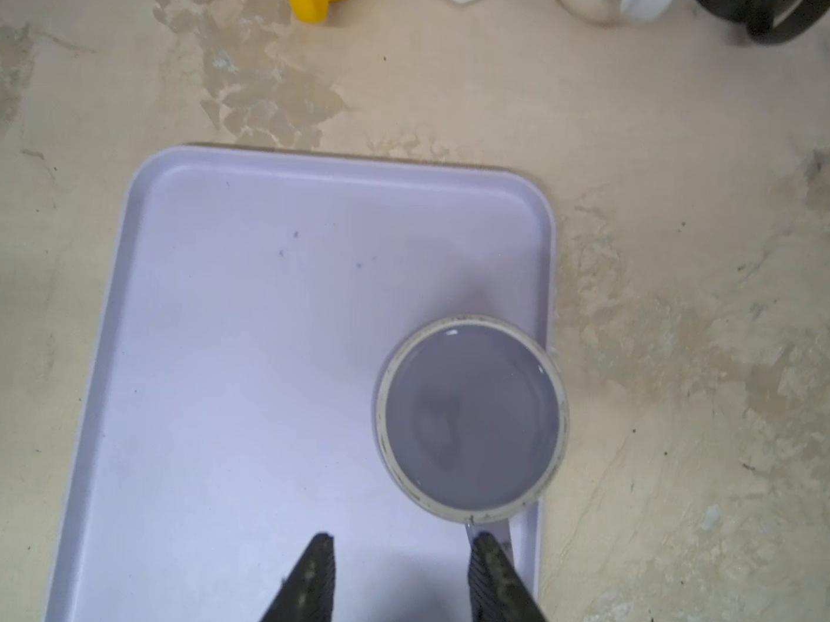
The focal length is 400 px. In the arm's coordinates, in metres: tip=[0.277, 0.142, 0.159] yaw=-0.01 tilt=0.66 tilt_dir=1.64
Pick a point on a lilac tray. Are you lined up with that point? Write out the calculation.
Lilac tray: at (289, 261)
Spot straight below the gripper: (406, 508)
Gap right in the image ≈ -0.077 m
Gap up in the image ≈ 0.123 m
Image right, in the arm's axes = (cos(yaw), sin(yaw)) = (cos(-0.01), sin(-0.01)) = (1.000, -0.010)
Image up, in the arm's axes = (-sin(yaw), cos(yaw)) = (0.010, 1.000)
Move = gap right × image right + gap up × image up = -0.077 × (1.000, -0.010) + 0.123 × (0.010, 1.000) = (-0.076, 0.124) m
Target = tip + move = (0.277, 0.142) + (-0.076, 0.124) = (0.201, 0.266) m
Length of the move = √((-0.076)² + 0.124²) = 0.145 m
Lined up (within 0.02 m)? 0.145 ≥ 0.02, so no
